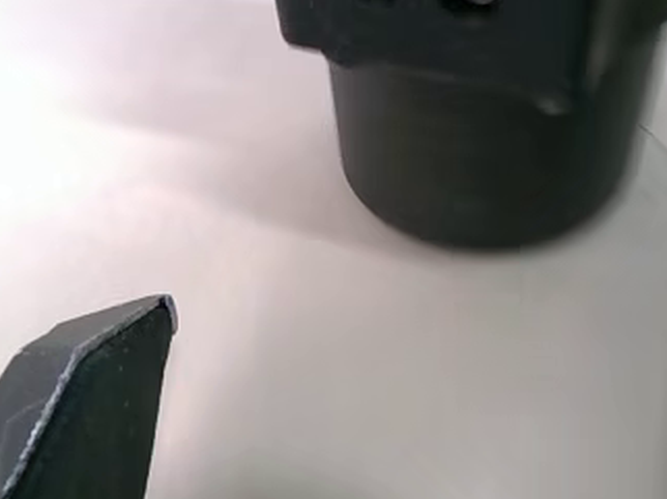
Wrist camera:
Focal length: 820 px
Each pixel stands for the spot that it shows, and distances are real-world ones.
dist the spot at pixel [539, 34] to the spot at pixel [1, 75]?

Estimated: 12.0 cm.

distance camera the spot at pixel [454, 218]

Around 11.7 cm.

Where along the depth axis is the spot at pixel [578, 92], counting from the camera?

Roughly 7.9 cm from the viewpoint.

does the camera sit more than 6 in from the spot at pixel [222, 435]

no

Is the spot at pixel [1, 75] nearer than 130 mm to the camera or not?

no

